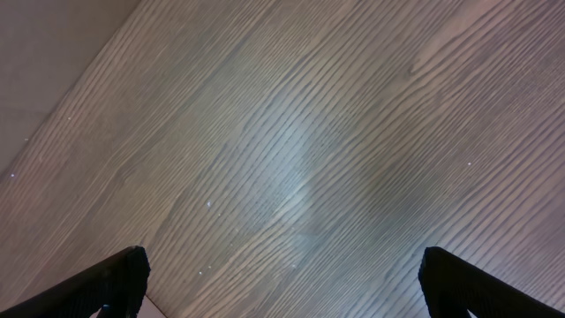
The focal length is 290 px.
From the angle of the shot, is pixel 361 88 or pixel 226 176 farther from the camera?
pixel 226 176

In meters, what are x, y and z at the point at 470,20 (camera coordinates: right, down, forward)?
(0.247, -0.178, 0.369)

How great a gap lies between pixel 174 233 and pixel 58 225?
0.672 feet

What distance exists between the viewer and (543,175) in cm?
35.6

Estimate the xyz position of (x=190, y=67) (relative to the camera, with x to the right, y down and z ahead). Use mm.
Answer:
(-135, -135, 429)

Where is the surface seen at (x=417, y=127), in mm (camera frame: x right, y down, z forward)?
(182, -40, 379)

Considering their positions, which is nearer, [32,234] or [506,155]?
[506,155]

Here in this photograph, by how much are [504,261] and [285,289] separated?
0.288 meters

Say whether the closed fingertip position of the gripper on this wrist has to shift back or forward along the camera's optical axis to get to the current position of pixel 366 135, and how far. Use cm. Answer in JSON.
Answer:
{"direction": "forward", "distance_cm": 29.4}

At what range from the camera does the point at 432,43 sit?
37.6 centimetres

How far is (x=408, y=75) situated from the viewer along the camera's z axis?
38.1cm

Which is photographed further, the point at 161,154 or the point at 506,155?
the point at 161,154

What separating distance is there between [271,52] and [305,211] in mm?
231

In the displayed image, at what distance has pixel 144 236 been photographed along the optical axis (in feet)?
1.445

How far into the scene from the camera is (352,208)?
0.392 m

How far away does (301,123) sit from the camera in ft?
1.322

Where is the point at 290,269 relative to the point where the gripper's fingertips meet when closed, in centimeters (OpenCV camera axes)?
(1.4, 12.4, 31.0)

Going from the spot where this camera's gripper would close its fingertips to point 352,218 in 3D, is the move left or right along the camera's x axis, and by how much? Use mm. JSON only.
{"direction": "right", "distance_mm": 100}

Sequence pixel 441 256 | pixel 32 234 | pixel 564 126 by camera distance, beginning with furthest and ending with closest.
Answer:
pixel 32 234 → pixel 564 126 → pixel 441 256

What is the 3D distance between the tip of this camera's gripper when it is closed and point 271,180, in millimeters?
315

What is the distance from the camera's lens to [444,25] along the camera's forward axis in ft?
1.226

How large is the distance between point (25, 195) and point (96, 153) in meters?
0.153

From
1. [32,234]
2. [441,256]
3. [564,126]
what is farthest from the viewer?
[32,234]

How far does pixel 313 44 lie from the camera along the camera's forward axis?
40.0cm

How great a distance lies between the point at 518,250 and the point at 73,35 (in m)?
0.657

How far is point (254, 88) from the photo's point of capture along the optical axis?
41.3cm

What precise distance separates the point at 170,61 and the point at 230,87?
10.5 cm
